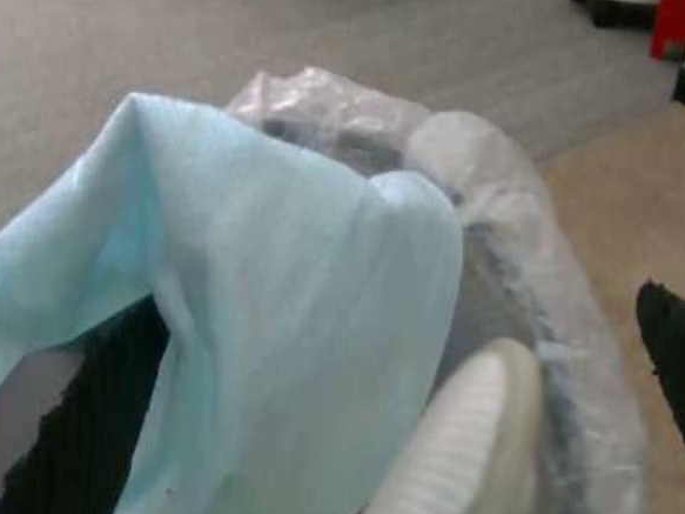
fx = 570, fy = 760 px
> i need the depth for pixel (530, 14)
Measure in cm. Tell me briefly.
Pixel (530, 14) appears at a camera distance of 152 cm.
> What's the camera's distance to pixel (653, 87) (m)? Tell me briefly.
The range from the camera to pixel (653, 87) is 1.15 m.
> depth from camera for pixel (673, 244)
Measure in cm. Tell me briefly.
Pixel (673, 244) is at a depth of 76 cm.
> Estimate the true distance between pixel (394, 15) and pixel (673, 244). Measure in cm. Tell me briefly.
Between pixel (394, 15) and pixel (673, 244), the distance is 98 cm.
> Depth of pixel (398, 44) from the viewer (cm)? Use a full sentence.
The estimated depth of pixel (398, 44) from the camera is 139 cm.
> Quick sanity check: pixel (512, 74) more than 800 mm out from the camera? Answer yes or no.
Yes.
